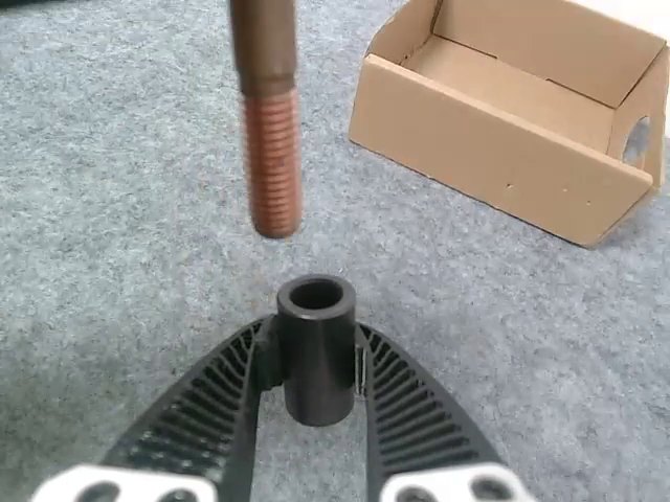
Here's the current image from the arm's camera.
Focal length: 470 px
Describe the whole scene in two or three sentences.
A gripper with two black ribbed fingers holds a dark hollow cylinder upright over a grey, felt-like surface. A copper-coloured threaded rod with a brownish upper part points down from above, close to the cylinder's open end. An open, empty-looking cardboard box sits at the upper right.
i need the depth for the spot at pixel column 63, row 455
Depth: 20 centimeters.
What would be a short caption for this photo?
Threaded rod above a gripped black sleeve
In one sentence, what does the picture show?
The picture shows a gripper holding a dark tube below a copper-coloured threaded rod, with an open cardboard box on the grey surface behind.
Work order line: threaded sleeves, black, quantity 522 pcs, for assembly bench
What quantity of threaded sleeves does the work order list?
The work order lists 522 pcs.
